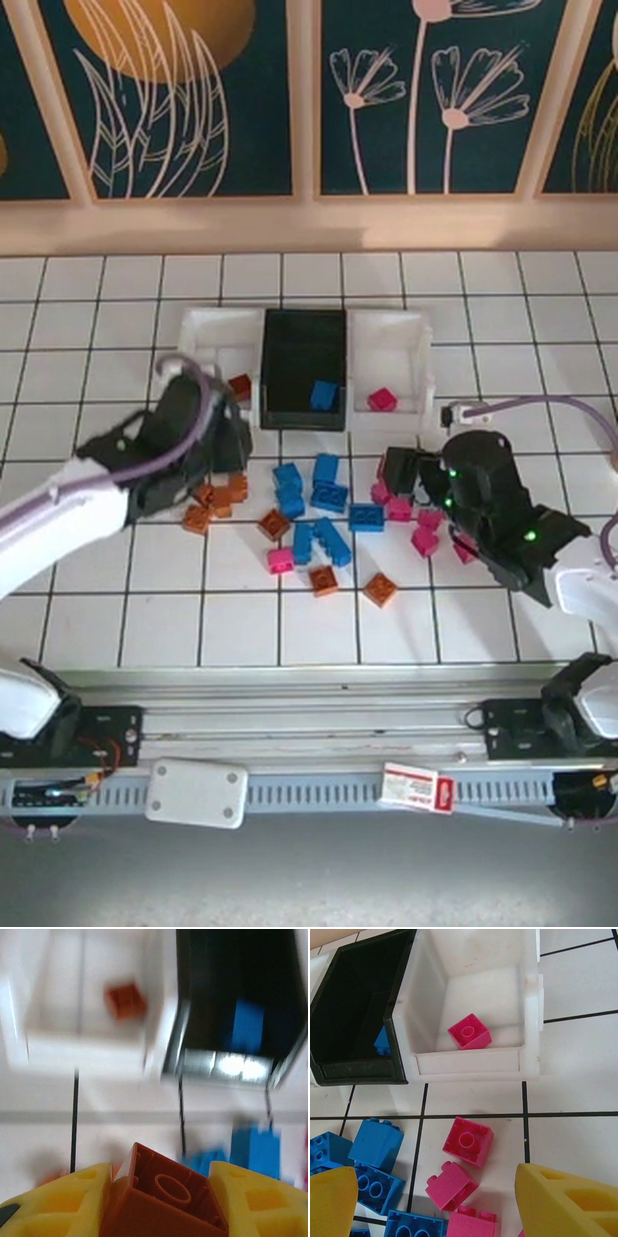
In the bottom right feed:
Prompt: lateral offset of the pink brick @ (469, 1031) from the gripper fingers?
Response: 1.5 inches to the right, more or less.

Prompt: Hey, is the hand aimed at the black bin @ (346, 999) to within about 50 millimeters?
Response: nope

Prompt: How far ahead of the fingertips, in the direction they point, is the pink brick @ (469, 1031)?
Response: 7.4 inches forward.

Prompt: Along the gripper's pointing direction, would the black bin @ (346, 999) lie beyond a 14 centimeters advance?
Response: yep

